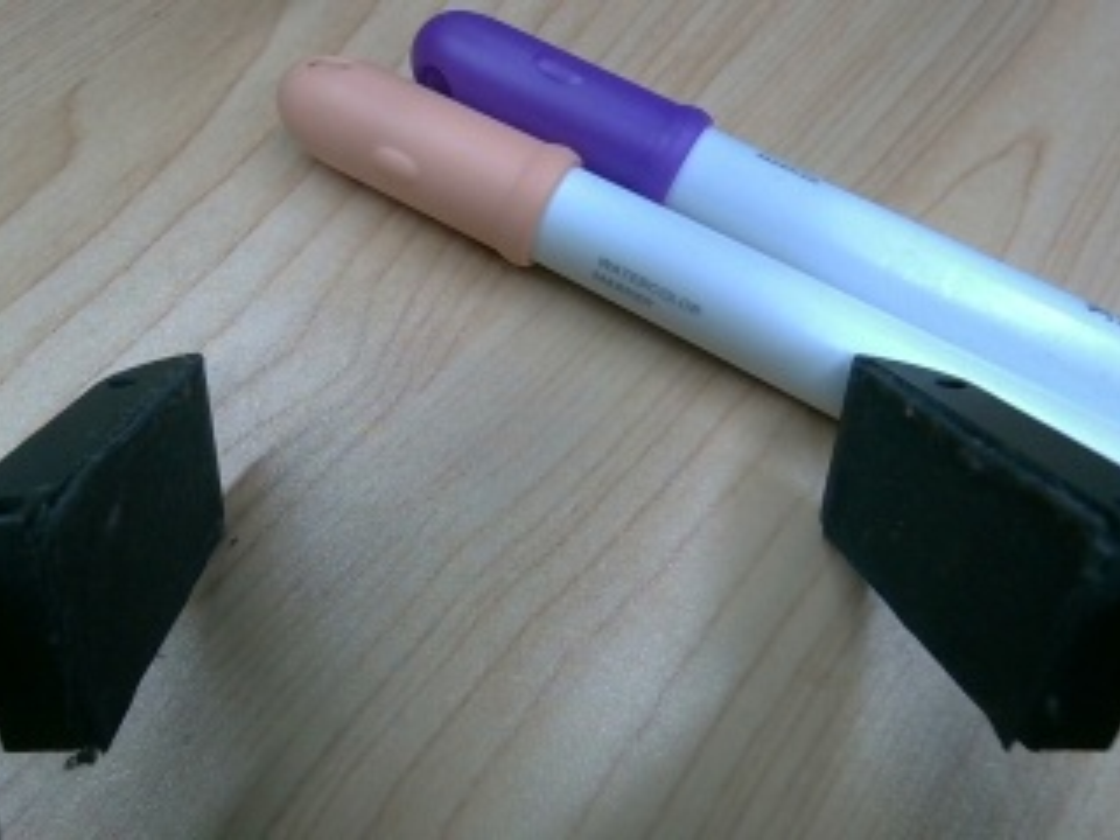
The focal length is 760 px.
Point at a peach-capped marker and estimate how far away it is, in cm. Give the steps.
Position in the image: (498, 183)
Endpoints: (717, 353), (765, 256)
Apparent size = sqrt((765 - 717)**2 + (353 - 256)**2) = 108 px
True size ~ 1.4 cm
Distance = focal length * true size / apparent size = 760 * 1.4 / 108 = 9.9 cm
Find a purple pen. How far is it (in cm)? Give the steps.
Position in the image: (645, 141)
Endpoints: (803, 268), (840, 190)
Apparent size = sqrt((840 - 803)**2 + (268 - 190)**2) = 86 px
True size ~ 1.2 cm
Distance = focal length * true size / apparent size = 760 * 1.2 / 86 = 10.6 cm
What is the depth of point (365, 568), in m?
0.10
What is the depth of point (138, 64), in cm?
13.4
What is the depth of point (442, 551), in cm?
9.9
